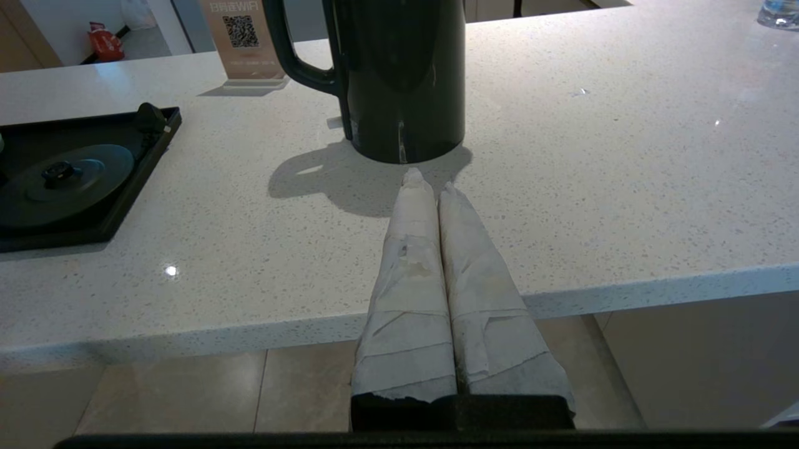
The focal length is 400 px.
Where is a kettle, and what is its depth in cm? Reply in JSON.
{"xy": [406, 68], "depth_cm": 37.3}
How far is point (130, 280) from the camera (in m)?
0.352
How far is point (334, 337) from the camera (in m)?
0.322
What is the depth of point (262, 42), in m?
0.574
